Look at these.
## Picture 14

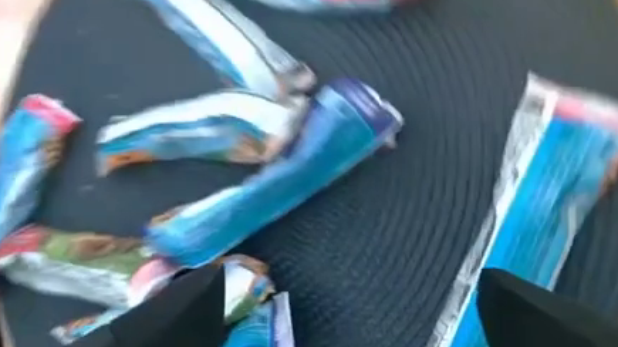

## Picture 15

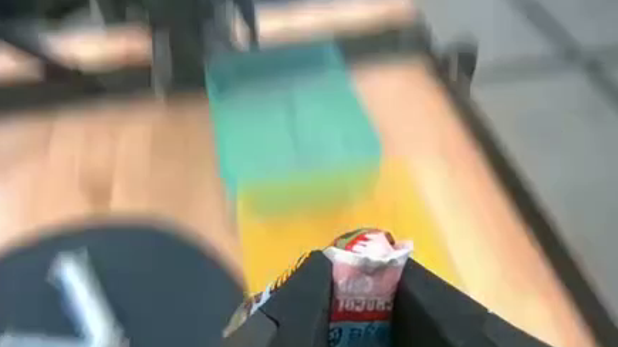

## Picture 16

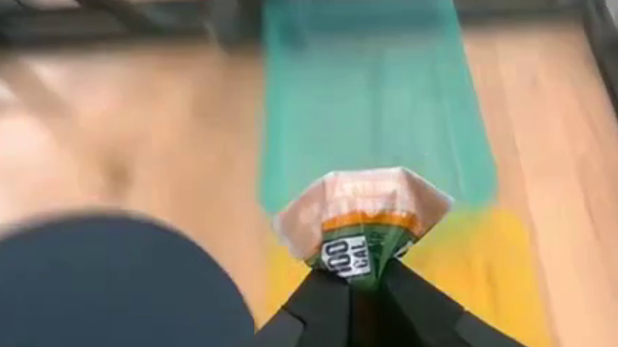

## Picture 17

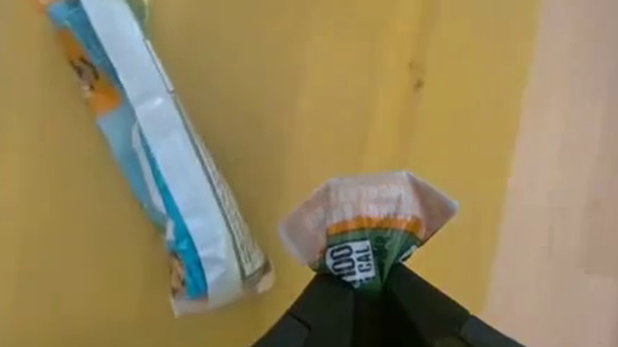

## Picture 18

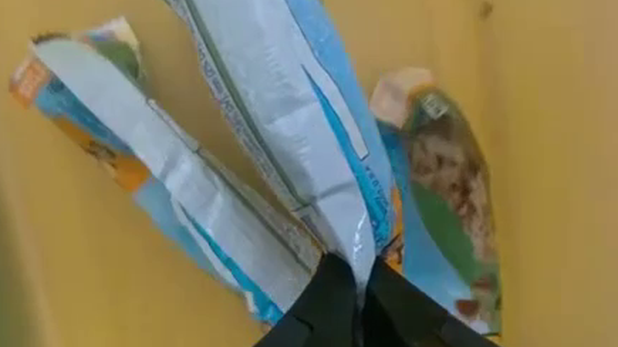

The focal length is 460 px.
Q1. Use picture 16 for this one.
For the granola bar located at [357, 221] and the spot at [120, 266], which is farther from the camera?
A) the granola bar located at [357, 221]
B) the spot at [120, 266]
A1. B)

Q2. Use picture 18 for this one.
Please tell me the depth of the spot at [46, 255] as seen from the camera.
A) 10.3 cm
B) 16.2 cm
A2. B)

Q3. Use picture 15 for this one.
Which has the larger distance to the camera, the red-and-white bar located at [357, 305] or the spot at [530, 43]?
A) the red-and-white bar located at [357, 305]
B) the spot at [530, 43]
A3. B)

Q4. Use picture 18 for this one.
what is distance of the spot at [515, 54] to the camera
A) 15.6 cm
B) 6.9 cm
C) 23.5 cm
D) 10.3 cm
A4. A)

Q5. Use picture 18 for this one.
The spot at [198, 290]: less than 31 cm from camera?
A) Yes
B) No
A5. A)

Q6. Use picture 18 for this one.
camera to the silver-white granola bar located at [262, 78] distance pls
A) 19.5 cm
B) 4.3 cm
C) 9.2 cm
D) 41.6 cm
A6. C)

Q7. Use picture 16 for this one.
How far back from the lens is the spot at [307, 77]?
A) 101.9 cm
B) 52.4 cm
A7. B)

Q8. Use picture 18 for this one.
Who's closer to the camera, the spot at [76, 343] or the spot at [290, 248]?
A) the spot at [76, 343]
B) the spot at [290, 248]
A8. B)

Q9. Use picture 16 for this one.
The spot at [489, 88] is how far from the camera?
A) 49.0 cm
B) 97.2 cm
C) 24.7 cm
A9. A)

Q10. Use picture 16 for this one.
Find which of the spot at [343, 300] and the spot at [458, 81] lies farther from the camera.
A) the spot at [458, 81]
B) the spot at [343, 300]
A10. A)

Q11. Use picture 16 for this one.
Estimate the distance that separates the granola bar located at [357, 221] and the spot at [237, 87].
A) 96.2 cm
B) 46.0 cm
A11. B)

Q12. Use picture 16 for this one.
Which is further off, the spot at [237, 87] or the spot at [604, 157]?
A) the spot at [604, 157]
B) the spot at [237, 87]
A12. B)

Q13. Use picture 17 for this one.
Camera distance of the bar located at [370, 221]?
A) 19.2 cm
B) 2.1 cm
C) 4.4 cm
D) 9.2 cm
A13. D)

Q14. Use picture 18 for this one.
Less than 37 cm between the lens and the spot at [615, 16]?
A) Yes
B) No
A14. A)

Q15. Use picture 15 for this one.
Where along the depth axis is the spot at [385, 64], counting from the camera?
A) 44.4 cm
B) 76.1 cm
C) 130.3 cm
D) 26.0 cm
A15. B)

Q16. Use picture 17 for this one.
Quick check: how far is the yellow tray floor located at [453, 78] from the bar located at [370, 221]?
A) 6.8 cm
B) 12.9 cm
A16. B)

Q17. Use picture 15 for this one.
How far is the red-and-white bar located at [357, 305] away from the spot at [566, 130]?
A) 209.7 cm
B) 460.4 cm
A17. A)

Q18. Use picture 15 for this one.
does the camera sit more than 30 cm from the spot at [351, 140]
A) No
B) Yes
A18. B)

